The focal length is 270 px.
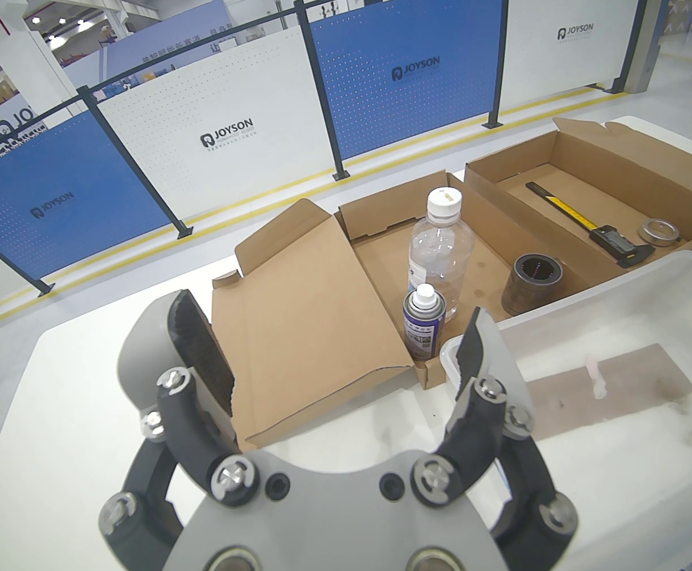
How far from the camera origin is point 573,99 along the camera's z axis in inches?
97.92

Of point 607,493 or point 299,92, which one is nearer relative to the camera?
point 607,493

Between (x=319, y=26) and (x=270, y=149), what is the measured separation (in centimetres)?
85.5

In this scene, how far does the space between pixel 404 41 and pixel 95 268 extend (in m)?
3.125

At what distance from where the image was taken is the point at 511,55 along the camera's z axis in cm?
213.7

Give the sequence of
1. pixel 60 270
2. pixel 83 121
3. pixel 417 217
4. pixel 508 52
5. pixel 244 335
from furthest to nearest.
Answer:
pixel 60 270, pixel 508 52, pixel 83 121, pixel 417 217, pixel 244 335

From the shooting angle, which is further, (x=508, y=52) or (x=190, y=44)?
(x=508, y=52)

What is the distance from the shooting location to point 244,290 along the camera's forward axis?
480 mm

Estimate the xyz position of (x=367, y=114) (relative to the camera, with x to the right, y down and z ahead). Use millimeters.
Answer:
(169, -1371, 2193)

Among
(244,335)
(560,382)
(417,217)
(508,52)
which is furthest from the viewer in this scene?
(508,52)

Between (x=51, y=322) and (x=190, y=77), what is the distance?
2.214 meters

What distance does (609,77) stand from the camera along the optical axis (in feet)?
8.023

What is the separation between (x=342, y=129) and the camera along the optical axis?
7.286ft

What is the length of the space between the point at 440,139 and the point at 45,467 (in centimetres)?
293.7

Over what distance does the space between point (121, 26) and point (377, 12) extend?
1910 millimetres

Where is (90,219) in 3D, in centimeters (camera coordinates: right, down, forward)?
(-210.5, -55.3, 207.4)

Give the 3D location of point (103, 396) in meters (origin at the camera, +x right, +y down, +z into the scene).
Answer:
(-0.396, 0.180, 0.404)

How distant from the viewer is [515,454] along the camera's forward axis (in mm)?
77

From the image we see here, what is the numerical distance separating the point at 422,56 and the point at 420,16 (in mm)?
244

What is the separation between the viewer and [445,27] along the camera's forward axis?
1907 millimetres

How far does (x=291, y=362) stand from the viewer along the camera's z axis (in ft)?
1.142

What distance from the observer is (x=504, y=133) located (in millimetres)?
2321
